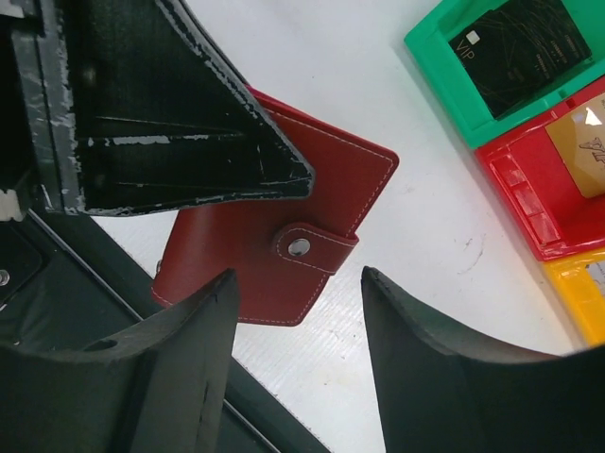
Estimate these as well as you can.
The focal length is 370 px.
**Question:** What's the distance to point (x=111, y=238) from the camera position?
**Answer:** Roughly 32.9 cm.

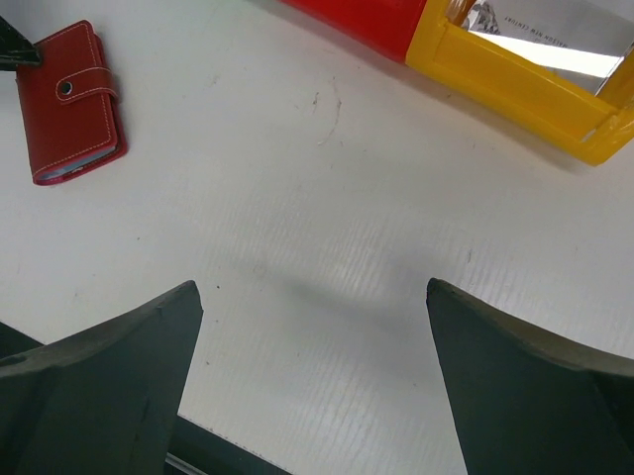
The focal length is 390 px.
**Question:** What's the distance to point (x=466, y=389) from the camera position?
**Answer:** Roughly 11.3 cm.

